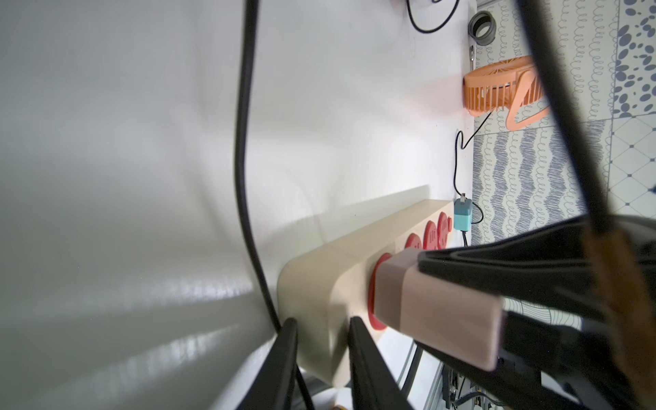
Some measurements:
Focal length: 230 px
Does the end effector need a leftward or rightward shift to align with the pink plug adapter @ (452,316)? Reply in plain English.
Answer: The side of the gripper that the pink plug adapter @ (452,316) is on is the right.
